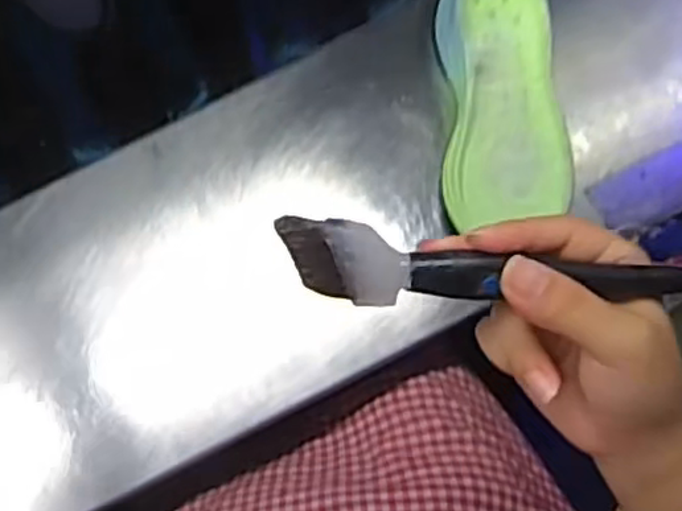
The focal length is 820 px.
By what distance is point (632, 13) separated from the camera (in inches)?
28.07

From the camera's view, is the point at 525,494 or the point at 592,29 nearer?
the point at 525,494

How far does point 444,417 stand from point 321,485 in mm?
114

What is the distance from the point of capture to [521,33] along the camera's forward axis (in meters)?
0.655

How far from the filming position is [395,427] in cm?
65.0

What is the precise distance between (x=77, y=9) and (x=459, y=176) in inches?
13.81

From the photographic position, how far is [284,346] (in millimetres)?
1472

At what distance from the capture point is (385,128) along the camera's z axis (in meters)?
0.654

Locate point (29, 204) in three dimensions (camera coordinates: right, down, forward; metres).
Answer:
(-0.240, -0.040, 0.621)

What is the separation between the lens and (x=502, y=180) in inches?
24.91

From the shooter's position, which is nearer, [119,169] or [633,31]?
[119,169]

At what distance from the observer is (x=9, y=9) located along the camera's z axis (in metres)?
0.696

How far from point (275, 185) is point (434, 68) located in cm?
15.4

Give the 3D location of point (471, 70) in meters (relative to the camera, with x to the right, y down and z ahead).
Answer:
(0.091, -0.131, 0.629)

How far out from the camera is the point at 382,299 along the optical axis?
1.077 feet

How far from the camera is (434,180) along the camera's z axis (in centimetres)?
64.9

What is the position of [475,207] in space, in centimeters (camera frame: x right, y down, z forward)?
(9.5, -3.2, 61.8)

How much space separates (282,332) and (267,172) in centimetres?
85.0

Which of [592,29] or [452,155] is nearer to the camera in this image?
[452,155]

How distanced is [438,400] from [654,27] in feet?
1.119

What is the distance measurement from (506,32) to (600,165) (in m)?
0.123
